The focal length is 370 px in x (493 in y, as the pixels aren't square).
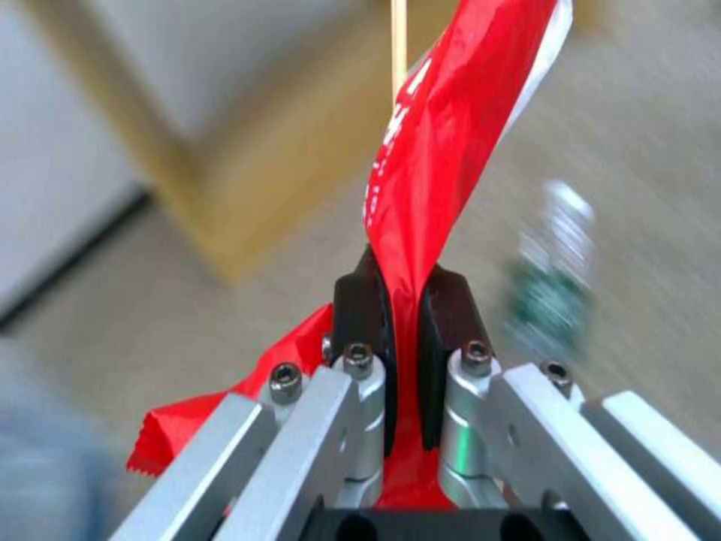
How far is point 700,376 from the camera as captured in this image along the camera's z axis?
0.272 m

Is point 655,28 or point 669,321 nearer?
point 669,321

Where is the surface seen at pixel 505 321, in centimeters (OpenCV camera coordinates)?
(13.9, 3.8, 35.4)

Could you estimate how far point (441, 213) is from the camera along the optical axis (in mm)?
119

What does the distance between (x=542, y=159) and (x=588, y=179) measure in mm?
53

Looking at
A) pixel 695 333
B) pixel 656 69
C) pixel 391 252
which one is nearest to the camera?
pixel 391 252

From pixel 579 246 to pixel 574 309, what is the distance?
0.055 m

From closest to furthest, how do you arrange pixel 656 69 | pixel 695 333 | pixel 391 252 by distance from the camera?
1. pixel 391 252
2. pixel 695 333
3. pixel 656 69

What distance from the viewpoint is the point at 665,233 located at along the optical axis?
1.086 ft

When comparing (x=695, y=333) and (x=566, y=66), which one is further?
(x=566, y=66)

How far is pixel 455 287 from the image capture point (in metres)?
0.119

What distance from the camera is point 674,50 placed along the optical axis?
0.425 m

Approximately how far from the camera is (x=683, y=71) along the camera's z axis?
1.329ft

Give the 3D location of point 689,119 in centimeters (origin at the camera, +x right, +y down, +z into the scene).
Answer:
(34.0, -11.7, 37.5)

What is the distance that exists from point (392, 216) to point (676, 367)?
292mm

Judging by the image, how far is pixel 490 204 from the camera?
0.425 m

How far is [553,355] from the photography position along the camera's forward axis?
32.5cm

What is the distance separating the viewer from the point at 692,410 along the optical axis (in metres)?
0.265

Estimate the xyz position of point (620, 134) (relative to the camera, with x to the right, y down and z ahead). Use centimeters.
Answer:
(28.6, -11.2, 39.9)

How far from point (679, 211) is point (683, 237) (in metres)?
0.023

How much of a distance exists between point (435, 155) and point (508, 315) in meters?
0.272

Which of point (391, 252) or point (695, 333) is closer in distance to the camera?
point (391, 252)
